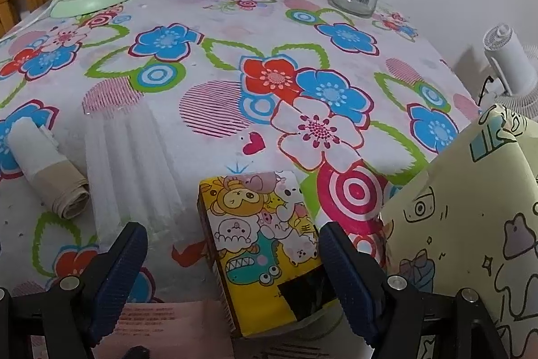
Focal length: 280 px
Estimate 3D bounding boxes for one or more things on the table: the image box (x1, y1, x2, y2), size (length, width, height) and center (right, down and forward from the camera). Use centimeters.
- rolled white cloth: [7, 117, 89, 219]; [9.2, 3.1, 1.8]; [-14.1, -0.6, 13.3] cm

